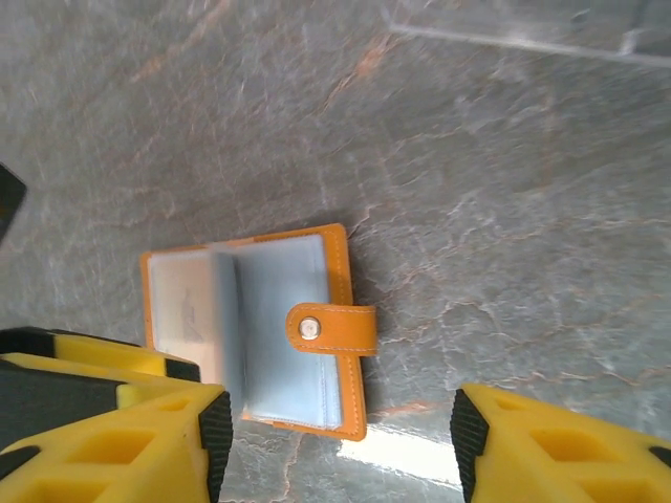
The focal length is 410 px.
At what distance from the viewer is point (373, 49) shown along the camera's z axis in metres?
0.200

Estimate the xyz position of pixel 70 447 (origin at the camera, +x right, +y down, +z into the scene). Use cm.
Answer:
(-4.2, 3.1, 6.4)

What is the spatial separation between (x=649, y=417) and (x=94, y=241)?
13.68 inches

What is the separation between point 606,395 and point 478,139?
0.373 feet

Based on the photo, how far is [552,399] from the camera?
16.4 centimetres

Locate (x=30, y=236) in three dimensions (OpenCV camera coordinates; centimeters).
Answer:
(-27.0, -1.0, 35.5)

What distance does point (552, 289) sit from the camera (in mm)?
164

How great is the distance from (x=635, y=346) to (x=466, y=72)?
0.424 feet

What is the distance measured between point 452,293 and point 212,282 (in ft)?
0.401

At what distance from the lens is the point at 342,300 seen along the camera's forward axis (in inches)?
7.62

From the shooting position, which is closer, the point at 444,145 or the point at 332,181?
the point at 444,145

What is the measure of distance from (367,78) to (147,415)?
0.584ft

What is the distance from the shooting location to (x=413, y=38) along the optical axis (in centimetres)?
19.0

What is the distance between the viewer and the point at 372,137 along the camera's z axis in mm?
201

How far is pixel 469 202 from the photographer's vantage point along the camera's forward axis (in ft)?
0.588

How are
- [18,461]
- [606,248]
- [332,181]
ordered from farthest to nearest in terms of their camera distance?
1. [332,181]
2. [606,248]
3. [18,461]

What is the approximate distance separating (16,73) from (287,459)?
1.319ft

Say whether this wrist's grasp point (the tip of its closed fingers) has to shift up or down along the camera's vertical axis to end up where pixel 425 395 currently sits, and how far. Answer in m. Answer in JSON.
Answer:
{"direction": "down", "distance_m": 0.033}

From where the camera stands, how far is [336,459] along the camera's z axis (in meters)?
0.212

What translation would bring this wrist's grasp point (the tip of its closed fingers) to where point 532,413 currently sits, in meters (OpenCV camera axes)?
(0.035, -0.005, -0.019)

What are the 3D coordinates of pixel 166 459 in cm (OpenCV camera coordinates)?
(-2.7, 3.2, 6.2)

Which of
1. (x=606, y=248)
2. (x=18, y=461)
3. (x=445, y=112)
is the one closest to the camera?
(x=18, y=461)

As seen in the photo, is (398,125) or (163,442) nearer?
(163,442)

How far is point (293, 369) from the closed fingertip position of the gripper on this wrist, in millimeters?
119

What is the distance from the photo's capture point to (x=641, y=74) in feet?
0.490

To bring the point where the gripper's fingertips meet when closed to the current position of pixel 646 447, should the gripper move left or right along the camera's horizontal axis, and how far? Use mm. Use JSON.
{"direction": "right", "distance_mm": 47}
